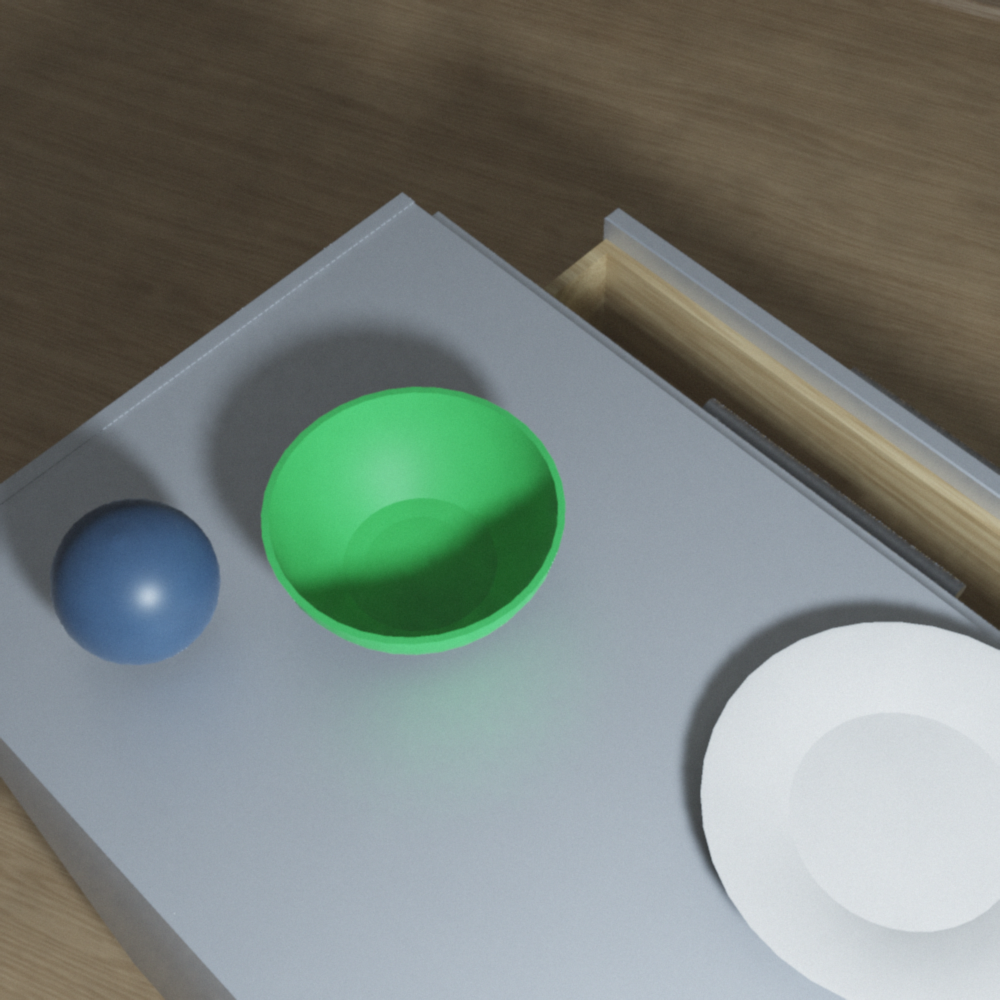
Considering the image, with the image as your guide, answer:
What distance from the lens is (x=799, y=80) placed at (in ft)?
5.305

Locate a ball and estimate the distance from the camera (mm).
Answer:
(135, 581), 621 mm

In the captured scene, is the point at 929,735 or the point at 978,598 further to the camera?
the point at 978,598

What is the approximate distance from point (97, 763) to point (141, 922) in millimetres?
130

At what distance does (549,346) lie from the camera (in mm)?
758

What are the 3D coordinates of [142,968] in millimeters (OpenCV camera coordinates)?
(-241, 315, 1083)

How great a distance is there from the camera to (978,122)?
1580mm

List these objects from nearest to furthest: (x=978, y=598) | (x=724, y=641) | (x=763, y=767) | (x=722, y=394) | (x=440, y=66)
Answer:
(x=763, y=767), (x=724, y=641), (x=978, y=598), (x=722, y=394), (x=440, y=66)

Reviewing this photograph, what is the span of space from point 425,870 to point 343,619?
0.357ft

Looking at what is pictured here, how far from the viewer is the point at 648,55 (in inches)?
64.63

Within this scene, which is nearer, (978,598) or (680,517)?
(680,517)

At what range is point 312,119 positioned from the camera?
5.257 feet

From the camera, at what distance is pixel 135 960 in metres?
1.086

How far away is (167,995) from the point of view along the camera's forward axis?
105.6 centimetres

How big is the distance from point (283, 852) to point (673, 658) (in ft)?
0.580

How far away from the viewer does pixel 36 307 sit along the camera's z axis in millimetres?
1478

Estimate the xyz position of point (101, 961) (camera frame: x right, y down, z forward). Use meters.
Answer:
(-0.284, 0.329, 1.148)

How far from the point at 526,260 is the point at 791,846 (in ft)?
3.122
